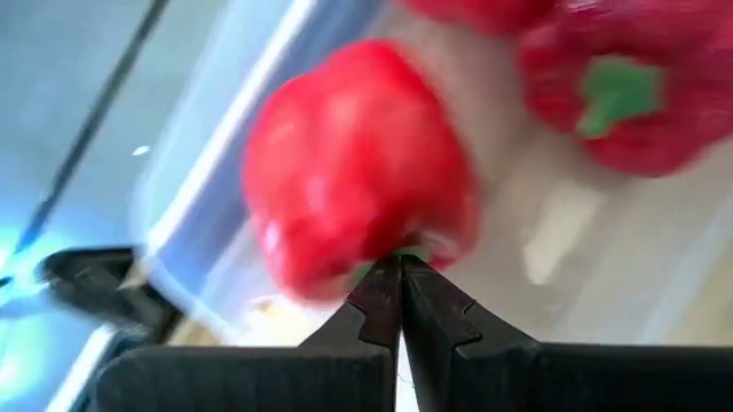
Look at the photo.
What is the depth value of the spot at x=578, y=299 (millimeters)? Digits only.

144

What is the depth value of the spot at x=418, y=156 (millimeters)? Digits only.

98

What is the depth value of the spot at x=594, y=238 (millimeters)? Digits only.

143

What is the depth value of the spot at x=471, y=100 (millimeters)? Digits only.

161

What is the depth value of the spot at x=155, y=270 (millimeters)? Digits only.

186

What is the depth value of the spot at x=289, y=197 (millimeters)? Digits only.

103

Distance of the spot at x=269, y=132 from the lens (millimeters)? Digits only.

112

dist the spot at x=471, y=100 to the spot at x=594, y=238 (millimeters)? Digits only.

75

